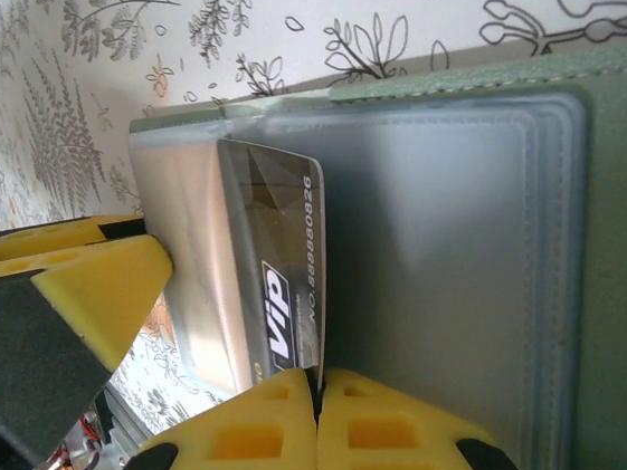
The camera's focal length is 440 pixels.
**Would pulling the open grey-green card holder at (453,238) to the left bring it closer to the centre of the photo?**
yes

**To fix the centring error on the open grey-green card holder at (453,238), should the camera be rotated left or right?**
right

